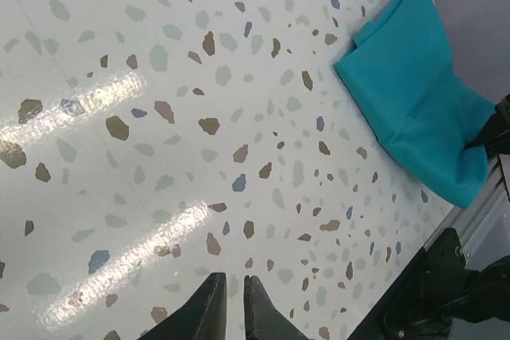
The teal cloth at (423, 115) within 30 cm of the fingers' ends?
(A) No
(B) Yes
A
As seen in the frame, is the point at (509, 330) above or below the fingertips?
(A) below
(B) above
A
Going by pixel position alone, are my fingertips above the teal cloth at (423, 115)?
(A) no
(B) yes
A
